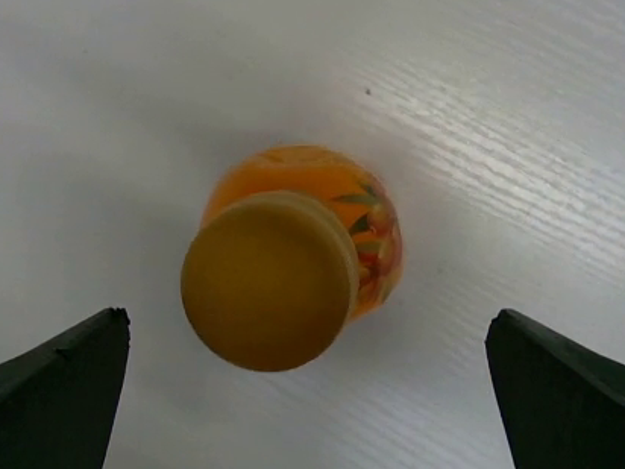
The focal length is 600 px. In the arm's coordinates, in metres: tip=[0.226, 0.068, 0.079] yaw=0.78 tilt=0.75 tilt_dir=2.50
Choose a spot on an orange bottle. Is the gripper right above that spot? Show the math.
Orange bottle: pixel (295, 255)
Spot straight below the gripper: (306, 323)
Offset right in the image ~ 0.001 m
Offset up in the image ~ 0.021 m
Image right, in the arm's axes = (cos(yaw), sin(yaw)) = (cos(0.78), sin(0.78)) = (0.711, 0.703)
Image up, in the arm's axes = (-sin(yaw), cos(yaw)) = (-0.703, 0.711)
Move = offset right * image right + offset up * image up = 0.001 * (0.711, 0.703) + 0.021 * (-0.703, 0.711) = (-0.014, 0.016) m
Target = tip + move = (0.226, 0.068) + (-0.014, 0.016) = (0.212, 0.084) m
Distance to move = sqrt((-0.014)**2 + 0.016**2) = 0.021 m
Lined up (within 0.02 m)? 0.021 >= 0.02, so no
